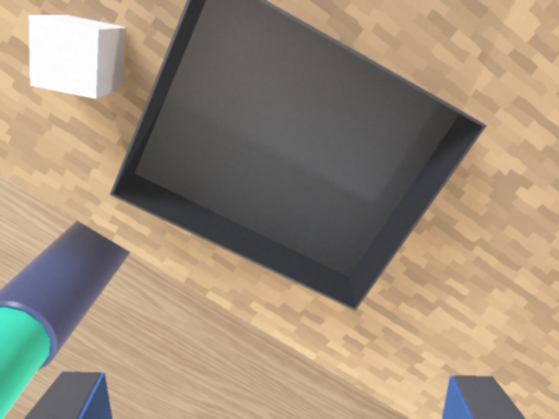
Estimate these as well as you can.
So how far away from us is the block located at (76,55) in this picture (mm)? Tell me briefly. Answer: Approximately 329 millimetres.
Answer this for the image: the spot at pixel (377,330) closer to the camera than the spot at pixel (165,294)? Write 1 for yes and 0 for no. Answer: 1
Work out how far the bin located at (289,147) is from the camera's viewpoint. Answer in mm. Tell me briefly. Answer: Depth: 403 millimetres.
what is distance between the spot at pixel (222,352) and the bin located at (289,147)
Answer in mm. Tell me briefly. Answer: Just about 1087 millimetres.
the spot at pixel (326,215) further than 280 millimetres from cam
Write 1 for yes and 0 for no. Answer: 1
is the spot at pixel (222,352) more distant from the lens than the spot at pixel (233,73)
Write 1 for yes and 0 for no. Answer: 1
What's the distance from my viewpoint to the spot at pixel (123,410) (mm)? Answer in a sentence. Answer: The depth is 1469 millimetres.
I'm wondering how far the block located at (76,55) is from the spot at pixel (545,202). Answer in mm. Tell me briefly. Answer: approx 405 millimetres
